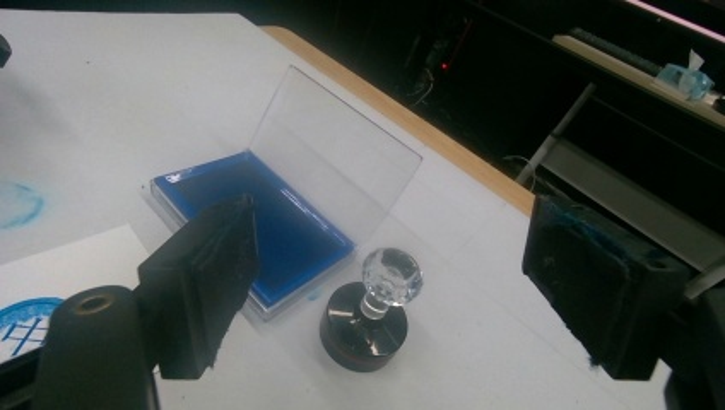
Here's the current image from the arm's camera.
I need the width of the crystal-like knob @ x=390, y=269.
About 3.1 cm across.
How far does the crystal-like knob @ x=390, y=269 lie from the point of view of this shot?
I'd say 20.1 cm.
